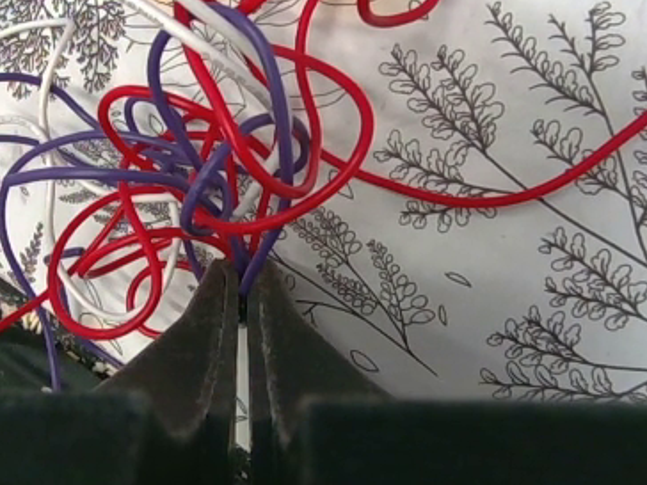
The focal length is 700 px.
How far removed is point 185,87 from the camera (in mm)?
152

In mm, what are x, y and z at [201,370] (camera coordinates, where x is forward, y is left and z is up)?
(88, 15, -16)

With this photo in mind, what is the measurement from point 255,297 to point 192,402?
1.77 inches

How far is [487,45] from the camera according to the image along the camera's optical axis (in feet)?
0.409

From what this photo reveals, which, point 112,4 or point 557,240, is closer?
point 557,240

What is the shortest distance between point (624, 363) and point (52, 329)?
152 millimetres

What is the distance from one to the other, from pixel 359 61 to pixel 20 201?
0.104 metres

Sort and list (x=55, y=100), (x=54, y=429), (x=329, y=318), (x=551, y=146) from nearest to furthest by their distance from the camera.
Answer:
(x=54, y=429) → (x=551, y=146) → (x=329, y=318) → (x=55, y=100)

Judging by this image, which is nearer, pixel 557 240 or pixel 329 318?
pixel 557 240

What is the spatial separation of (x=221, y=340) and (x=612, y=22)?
0.265ft

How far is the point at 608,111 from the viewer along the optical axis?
11.9cm

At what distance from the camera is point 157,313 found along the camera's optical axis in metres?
0.169

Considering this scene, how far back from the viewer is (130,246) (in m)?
0.165

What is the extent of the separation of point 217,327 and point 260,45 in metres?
0.045

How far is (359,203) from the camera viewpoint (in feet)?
0.463

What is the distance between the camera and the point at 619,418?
0.036 metres

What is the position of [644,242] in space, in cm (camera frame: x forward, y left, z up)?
(12.1, -5.3, 0.0)

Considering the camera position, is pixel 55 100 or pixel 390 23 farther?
pixel 55 100

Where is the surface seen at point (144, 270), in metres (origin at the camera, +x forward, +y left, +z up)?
(0.167, 0.044, -0.007)

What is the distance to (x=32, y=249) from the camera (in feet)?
0.602

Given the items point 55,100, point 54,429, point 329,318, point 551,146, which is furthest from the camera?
point 55,100

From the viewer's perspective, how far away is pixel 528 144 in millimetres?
125

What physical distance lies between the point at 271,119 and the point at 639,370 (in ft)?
0.261
